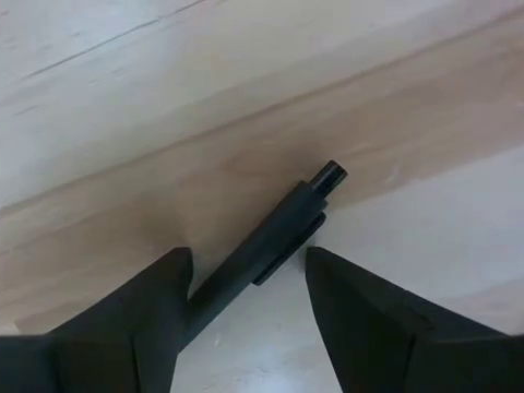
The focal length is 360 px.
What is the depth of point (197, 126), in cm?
9.4
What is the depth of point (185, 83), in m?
0.09
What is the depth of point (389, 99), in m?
0.09
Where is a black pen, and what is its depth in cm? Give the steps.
Position in the image: (282, 240)
Edge pixels: (188, 330), (343, 169)
Span in the image = √((343 - 188)² + (330 - 169)²) = 223 px
Actual span ≈ 6.6 cm
Distance from the camera = focal length × actual span / span in the image = 360 × 6.6 / 223 = 10.7 cm
